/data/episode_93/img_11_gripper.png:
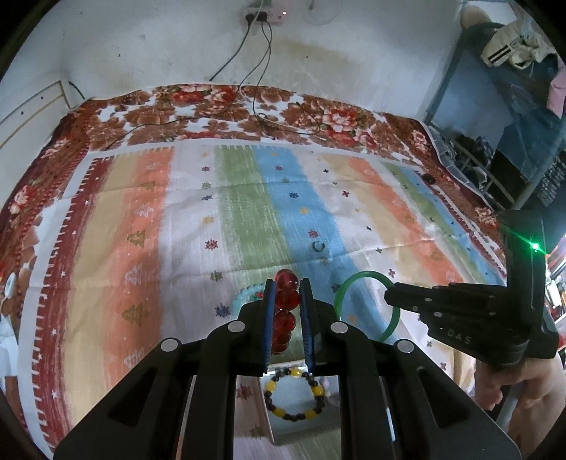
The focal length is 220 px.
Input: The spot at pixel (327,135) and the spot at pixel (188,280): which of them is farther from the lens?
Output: spot at pixel (327,135)
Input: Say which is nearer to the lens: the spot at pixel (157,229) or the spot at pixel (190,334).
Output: spot at pixel (190,334)
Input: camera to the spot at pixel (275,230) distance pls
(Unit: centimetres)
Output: 40.9
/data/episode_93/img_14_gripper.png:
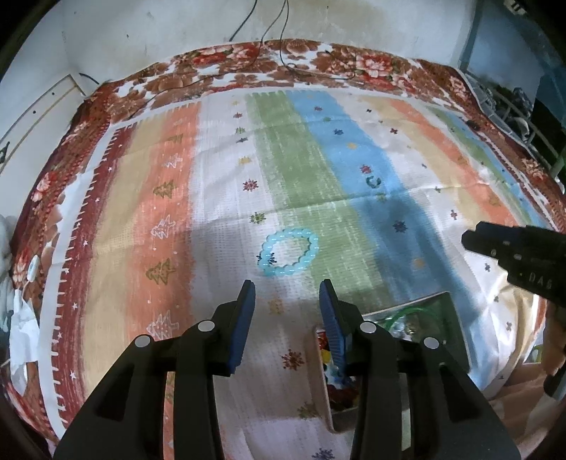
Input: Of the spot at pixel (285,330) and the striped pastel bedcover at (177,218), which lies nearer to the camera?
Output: spot at pixel (285,330)
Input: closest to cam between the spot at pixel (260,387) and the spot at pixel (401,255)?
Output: spot at pixel (260,387)
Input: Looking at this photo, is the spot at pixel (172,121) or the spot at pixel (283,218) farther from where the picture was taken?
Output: spot at pixel (172,121)
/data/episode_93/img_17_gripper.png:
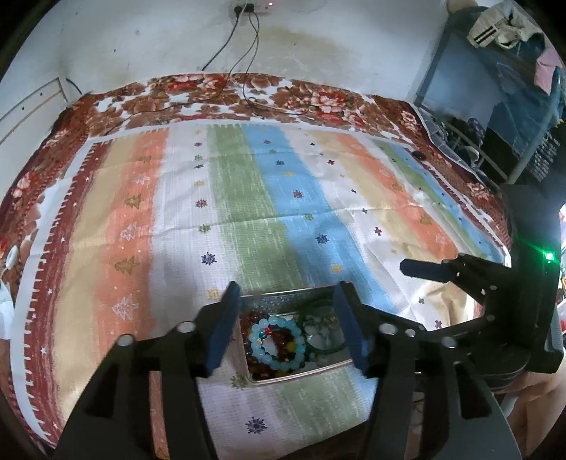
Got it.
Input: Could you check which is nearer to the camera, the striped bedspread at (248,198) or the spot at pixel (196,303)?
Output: spot at pixel (196,303)
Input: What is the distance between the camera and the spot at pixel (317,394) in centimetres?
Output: 21.0
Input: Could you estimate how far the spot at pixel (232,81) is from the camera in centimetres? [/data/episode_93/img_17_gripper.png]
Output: 78.4
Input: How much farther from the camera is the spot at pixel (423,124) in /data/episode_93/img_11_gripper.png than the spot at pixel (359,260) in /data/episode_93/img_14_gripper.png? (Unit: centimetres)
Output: 79.9
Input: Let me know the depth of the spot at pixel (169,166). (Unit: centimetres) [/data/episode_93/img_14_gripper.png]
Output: 32.8
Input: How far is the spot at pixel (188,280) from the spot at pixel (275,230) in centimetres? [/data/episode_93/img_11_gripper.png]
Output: 18.5
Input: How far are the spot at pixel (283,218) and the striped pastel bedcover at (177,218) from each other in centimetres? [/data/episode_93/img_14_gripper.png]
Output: 14.6
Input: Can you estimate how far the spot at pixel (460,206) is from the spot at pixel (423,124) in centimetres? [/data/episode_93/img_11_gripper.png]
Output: 64.3
